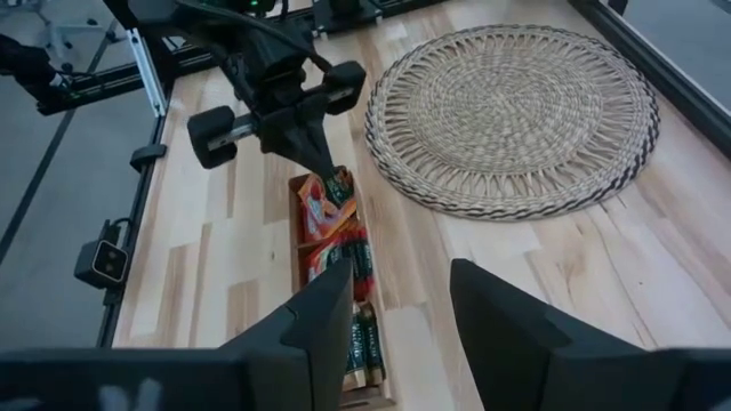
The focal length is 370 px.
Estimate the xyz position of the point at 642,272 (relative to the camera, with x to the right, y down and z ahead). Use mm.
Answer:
(269, 62, 357)

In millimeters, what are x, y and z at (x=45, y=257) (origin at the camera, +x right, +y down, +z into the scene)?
(-1455, 223, 1665)

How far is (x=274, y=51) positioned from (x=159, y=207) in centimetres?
33.1

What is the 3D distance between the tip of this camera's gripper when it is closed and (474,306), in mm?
27

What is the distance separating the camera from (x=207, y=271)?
457 millimetres

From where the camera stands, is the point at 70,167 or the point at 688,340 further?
the point at 70,167

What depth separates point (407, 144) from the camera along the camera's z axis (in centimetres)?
50.4

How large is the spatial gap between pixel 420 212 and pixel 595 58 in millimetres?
348

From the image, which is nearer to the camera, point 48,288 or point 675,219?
point 675,219

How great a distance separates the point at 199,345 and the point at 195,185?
240 mm

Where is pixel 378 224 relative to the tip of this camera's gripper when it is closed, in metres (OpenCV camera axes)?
(0.004, 0.001, 0.337)

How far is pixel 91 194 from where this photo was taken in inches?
72.04

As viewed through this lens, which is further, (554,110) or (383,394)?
(554,110)

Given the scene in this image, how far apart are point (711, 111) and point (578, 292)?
28.0 cm

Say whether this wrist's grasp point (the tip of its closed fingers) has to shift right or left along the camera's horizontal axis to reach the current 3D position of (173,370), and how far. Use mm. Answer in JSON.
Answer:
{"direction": "left", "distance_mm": 29}

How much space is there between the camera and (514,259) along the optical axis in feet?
1.279

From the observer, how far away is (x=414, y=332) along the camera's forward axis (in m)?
0.368

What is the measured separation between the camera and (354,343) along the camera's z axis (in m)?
0.300

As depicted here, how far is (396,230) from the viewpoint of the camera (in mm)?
437

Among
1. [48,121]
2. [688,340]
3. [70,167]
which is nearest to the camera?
[688,340]

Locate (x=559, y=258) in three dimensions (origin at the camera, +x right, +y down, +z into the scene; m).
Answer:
(0.199, 0.052, 0.381)

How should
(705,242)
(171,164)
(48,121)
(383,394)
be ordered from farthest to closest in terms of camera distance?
(48,121) → (171,164) → (705,242) → (383,394)

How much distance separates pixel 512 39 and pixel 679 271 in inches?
16.05

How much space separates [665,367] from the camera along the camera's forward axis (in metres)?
0.039

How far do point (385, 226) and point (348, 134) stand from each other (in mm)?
169

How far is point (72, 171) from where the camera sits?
1966mm

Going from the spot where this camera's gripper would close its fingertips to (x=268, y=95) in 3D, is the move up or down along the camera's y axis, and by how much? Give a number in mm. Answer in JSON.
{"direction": "up", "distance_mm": 127}
